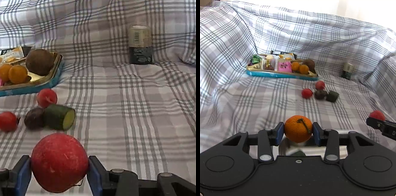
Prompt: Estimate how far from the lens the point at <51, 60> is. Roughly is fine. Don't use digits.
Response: Forty-eight centimetres.

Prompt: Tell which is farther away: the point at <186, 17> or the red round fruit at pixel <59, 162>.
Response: The point at <186, 17>.

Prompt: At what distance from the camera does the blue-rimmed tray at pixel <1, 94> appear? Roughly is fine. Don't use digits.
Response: Forty-three centimetres.

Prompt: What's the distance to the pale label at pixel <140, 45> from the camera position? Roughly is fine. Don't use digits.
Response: Fifty-one centimetres.

